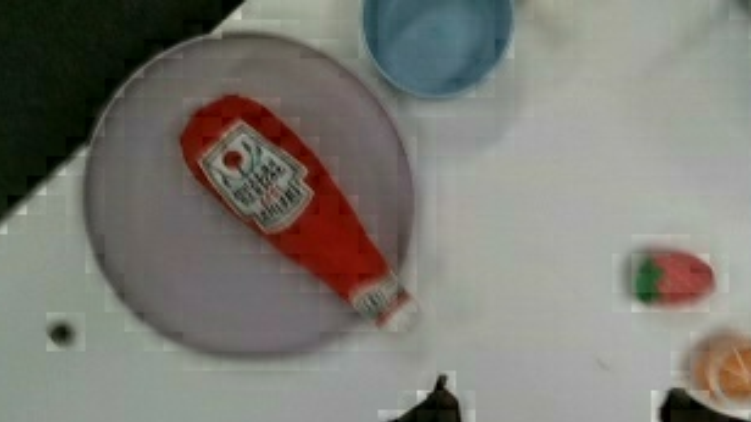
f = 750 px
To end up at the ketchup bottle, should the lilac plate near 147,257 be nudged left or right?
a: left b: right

b

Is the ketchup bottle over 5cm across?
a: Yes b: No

a

